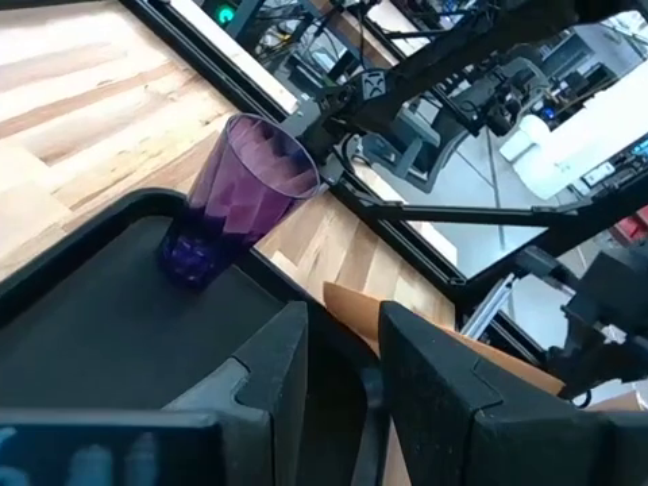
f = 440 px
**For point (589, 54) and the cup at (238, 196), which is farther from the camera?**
Point (589, 54).

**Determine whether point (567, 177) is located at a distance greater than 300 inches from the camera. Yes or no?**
No.

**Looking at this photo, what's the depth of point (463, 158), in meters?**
4.563 meters.

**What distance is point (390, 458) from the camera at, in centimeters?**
46.3 centimeters.

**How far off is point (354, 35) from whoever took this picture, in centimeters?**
153.9 centimeters.

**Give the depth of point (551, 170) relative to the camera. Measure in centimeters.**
504.0 centimeters.

